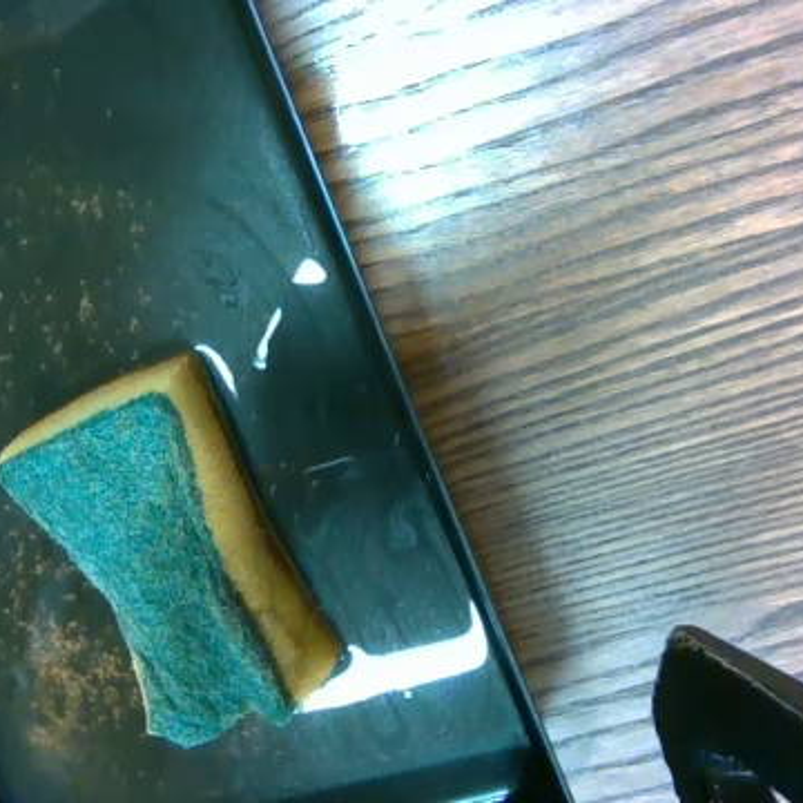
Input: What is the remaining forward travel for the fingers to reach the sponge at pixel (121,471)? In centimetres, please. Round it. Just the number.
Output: 8
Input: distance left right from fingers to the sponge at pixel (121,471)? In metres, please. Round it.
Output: left 0.04
